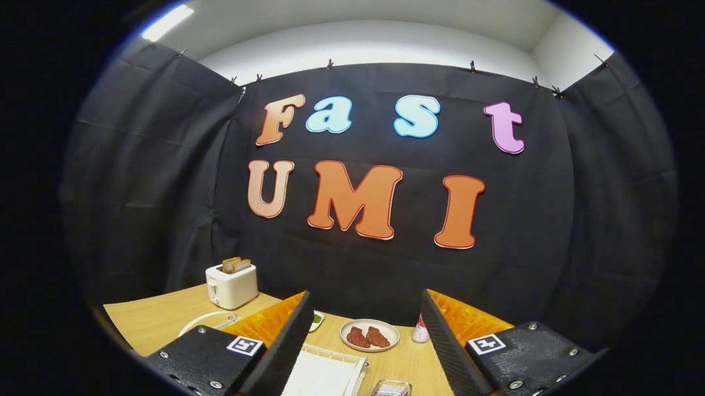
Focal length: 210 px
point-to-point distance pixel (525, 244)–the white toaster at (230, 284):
41.8 inches
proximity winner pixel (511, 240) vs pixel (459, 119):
pixel (511, 240)
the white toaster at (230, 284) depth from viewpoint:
22.7 inches
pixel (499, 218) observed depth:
25.2 inches
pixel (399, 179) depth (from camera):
30.2 inches
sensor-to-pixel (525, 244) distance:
23.2 inches
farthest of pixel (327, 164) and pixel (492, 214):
pixel (327, 164)
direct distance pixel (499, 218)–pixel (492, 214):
1.4 inches
